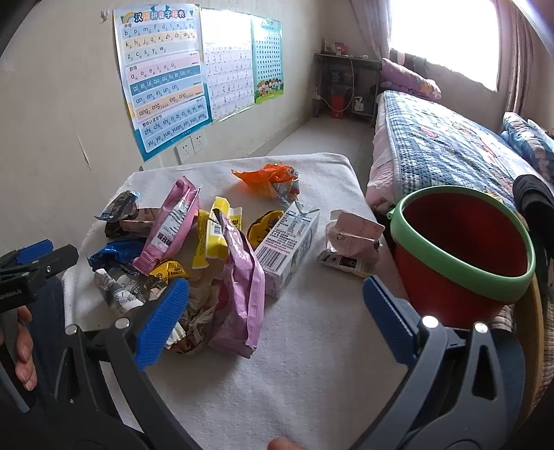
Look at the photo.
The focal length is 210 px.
Estimate how far from the lens pixel (304, 59) is. [centimeters]
Answer: 152.7
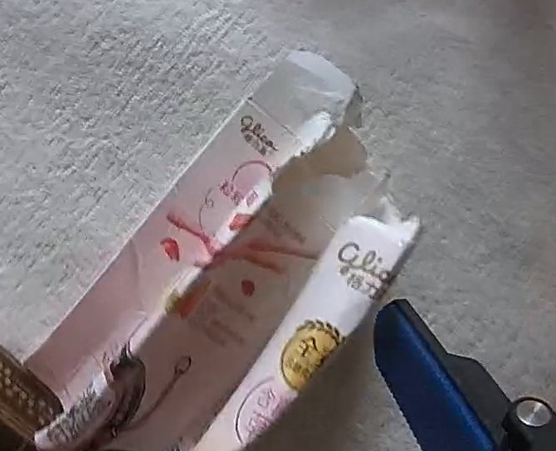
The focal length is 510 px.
Estimate how far from the lens pixel (79, 269) is. [centimeters]
Answer: 13.6
